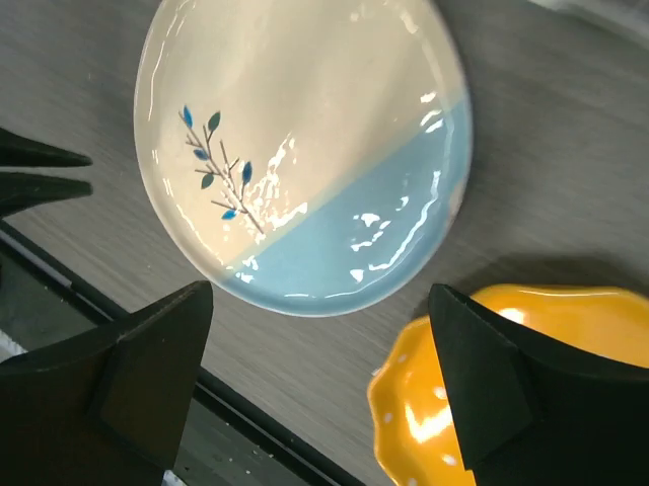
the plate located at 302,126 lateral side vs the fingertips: Left
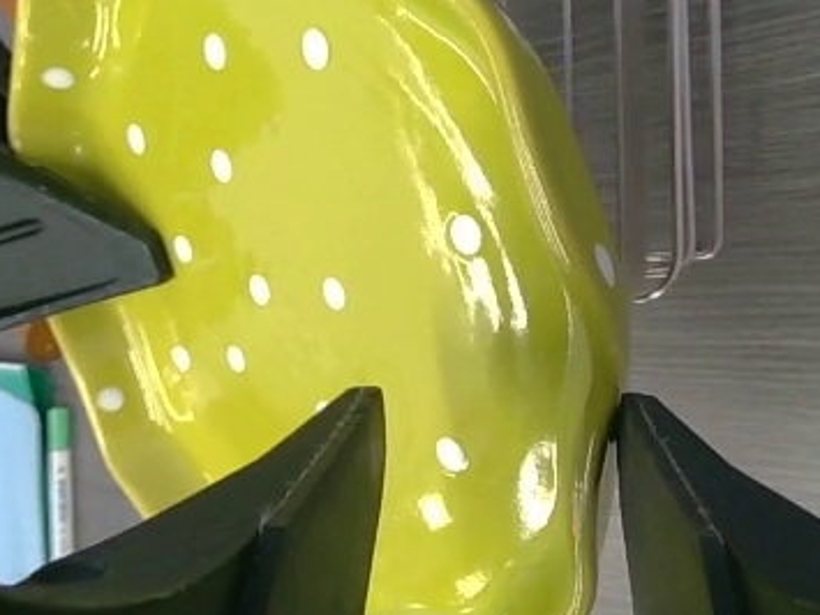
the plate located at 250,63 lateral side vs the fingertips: Left
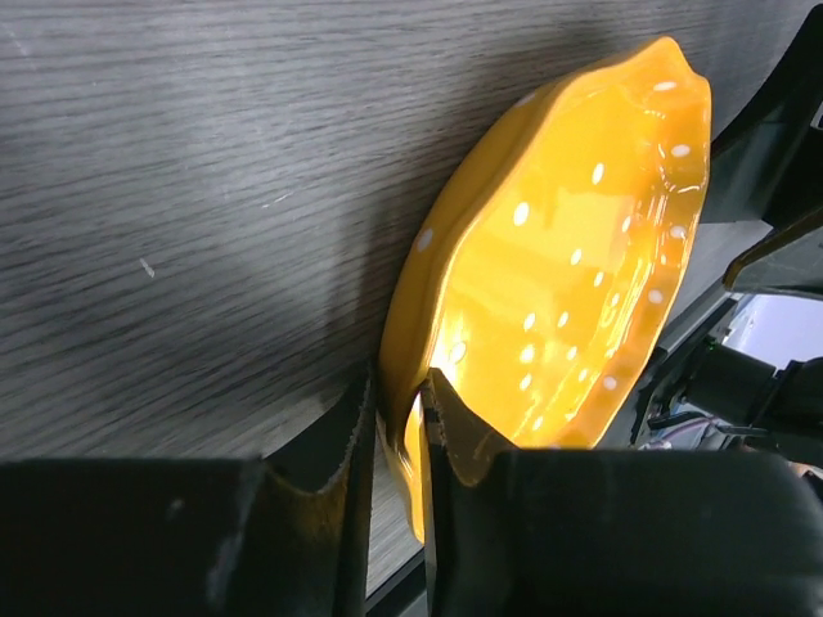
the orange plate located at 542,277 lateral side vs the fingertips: Right
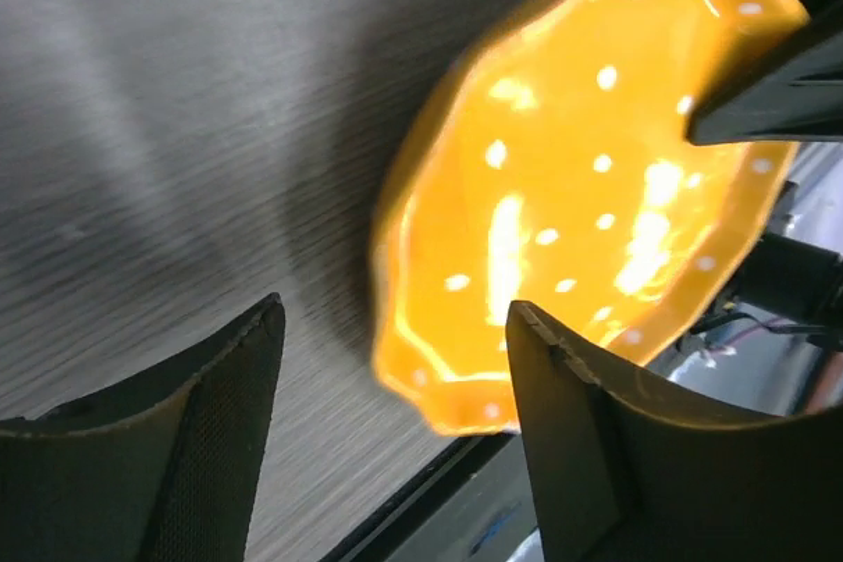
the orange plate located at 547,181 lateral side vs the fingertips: Right
